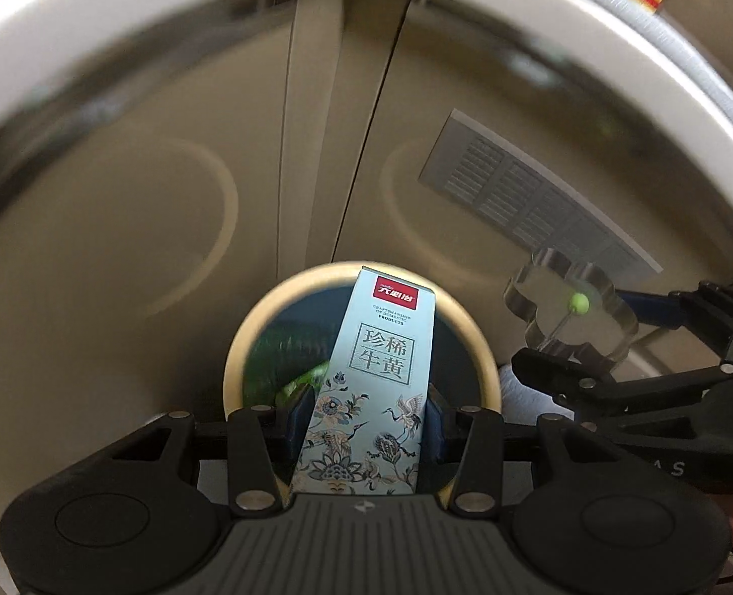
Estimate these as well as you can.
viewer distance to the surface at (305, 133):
31.8 centimetres
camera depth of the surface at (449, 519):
5.5 centimetres
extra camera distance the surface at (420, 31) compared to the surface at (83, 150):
10.3 centimetres
